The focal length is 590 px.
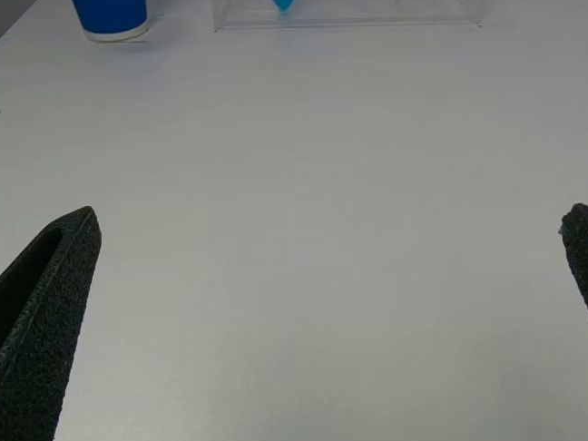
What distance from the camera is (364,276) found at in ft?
0.977

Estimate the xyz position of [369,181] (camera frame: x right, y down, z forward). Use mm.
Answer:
(46, -23, 360)

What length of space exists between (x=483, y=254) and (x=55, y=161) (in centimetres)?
27.6

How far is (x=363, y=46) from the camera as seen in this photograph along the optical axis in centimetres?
51.1

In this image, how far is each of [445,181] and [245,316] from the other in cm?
15.5

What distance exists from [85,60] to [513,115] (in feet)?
1.166

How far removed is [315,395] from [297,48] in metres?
0.348

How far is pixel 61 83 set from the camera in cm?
47.9

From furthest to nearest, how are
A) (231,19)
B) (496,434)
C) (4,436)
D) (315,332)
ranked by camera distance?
(231,19), (315,332), (496,434), (4,436)

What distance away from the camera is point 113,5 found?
51.5 cm

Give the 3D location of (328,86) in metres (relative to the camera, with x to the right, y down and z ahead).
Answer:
(0.026, -0.103, 0.457)

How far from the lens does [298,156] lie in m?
0.384

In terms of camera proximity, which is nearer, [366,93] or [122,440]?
[122,440]

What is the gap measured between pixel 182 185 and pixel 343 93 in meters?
0.155

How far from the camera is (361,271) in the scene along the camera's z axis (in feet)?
0.985

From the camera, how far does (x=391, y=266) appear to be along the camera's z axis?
0.994ft

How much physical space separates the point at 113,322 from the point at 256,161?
0.480 feet

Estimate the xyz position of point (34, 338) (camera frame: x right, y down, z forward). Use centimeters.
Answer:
(-4.0, 1.8, 8.9)

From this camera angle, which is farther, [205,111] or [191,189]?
[205,111]

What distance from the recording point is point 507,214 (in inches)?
13.03

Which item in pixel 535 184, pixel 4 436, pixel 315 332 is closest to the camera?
pixel 4 436

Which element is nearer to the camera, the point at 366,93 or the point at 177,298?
the point at 177,298

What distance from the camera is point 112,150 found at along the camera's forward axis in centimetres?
39.8
